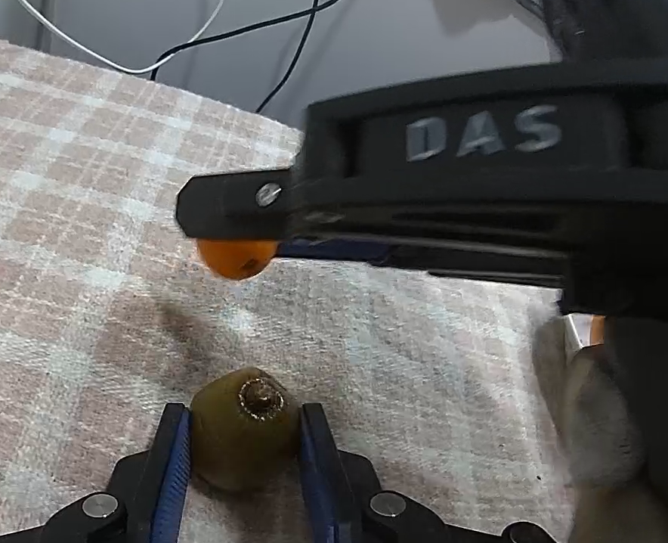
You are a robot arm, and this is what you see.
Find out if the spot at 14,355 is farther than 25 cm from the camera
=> no
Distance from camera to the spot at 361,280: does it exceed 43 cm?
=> no
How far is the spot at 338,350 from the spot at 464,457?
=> around 6.7 cm
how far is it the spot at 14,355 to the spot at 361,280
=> around 14.2 cm
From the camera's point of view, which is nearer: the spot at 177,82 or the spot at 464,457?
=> the spot at 464,457
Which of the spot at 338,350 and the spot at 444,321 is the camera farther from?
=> the spot at 444,321
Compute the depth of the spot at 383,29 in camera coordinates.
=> around 38.3 cm
